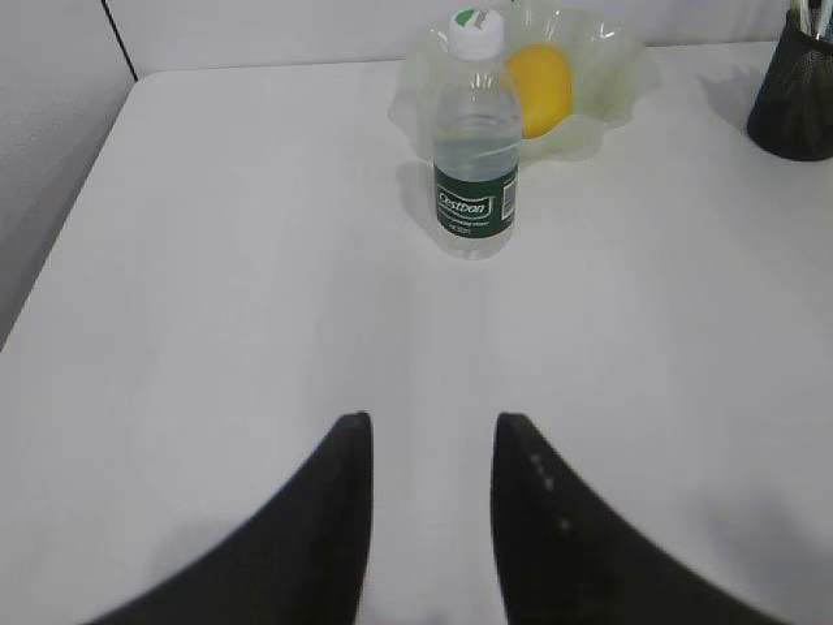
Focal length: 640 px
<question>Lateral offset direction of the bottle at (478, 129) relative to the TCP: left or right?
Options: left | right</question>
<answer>right</answer>
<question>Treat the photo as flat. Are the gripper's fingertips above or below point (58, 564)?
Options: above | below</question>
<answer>above</answer>
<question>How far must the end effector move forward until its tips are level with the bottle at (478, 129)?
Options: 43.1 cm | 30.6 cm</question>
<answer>30.6 cm</answer>
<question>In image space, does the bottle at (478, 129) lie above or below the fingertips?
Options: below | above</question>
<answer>above</answer>
